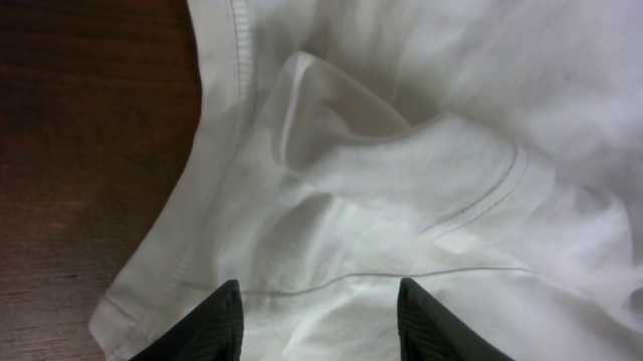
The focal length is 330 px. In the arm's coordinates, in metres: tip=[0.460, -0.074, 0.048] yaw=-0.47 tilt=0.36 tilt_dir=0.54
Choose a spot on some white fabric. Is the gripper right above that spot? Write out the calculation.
White fabric: pixel (343, 197)
Spot straight below the gripper: (299, 241)
Error right in the picture ≈ 0.019 m
Error up in the picture ≈ 0.020 m
Picture right, in the arm's axes = (cos(yaw), sin(yaw)) = (cos(-0.47), sin(-0.47)) = (0.892, -0.453)
Picture up, in the arm's axes = (-sin(yaw), cos(yaw)) = (0.453, 0.892)
Move = error right · picture right + error up · picture up = 0.019 · (0.892, -0.453) + 0.020 · (0.453, 0.892) = (0.026, 0.009) m
Goal = tip + move = (0.460, -0.074) + (0.026, 0.009) = (0.486, -0.065) m
Distance to move = √(0.026² + 0.009²) = 0.028 m
Lined up (within 0.02 m)? 0.028 ≥ 0.02, so no
